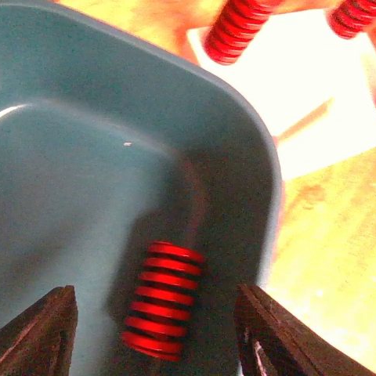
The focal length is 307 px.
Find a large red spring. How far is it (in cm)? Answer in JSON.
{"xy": [161, 301], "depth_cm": 14.8}
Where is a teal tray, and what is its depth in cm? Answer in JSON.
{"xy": [53, 158], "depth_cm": 17.6}
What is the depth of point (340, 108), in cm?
22.5
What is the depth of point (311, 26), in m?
0.242
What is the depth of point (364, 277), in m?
0.208
